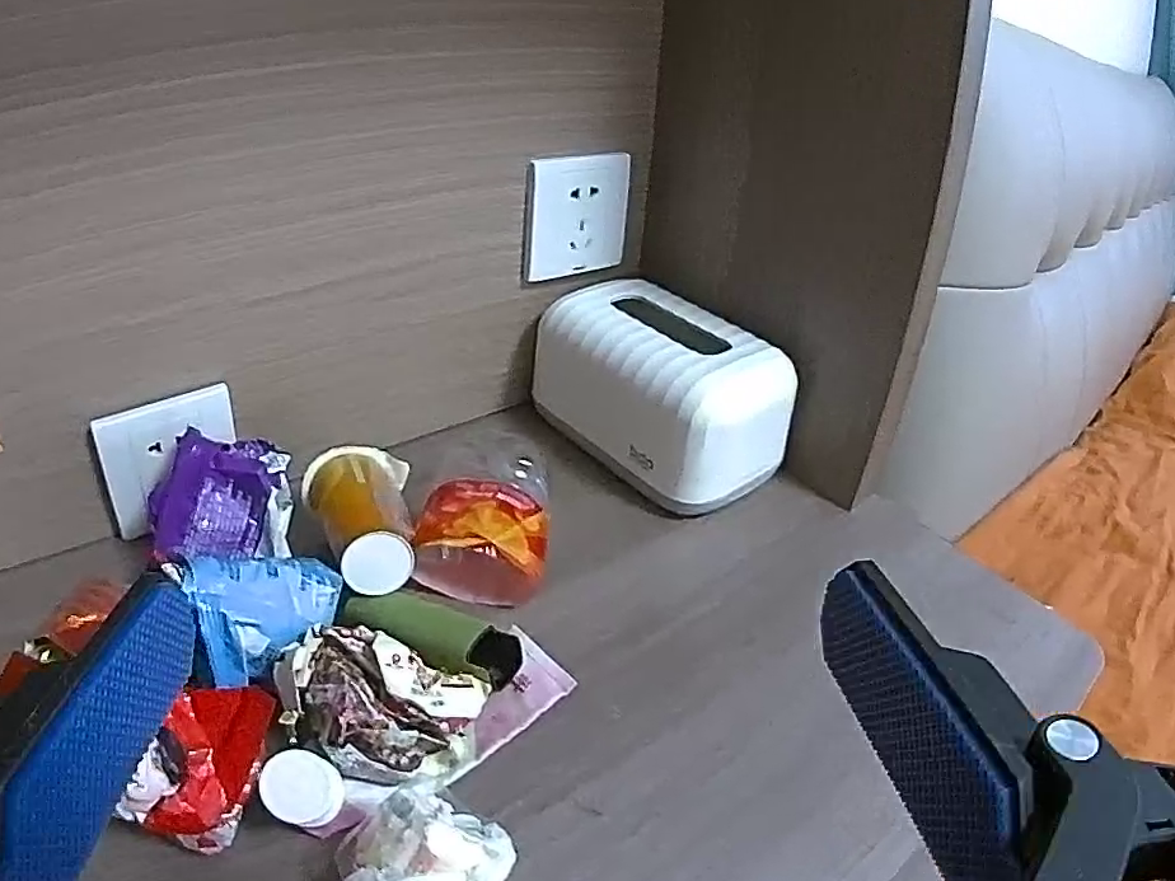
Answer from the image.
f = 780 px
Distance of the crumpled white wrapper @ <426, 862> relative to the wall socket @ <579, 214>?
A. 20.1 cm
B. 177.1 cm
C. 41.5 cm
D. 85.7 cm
C
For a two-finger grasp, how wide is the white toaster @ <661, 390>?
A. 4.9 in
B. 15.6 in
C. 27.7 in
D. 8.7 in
A
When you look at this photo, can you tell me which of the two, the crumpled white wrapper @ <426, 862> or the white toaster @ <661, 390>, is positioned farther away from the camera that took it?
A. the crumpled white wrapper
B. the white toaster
B
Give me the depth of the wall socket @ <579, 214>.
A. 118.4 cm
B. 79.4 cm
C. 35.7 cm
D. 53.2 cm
D
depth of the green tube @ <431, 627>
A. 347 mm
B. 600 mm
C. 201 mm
A
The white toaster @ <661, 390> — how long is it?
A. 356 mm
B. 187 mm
B
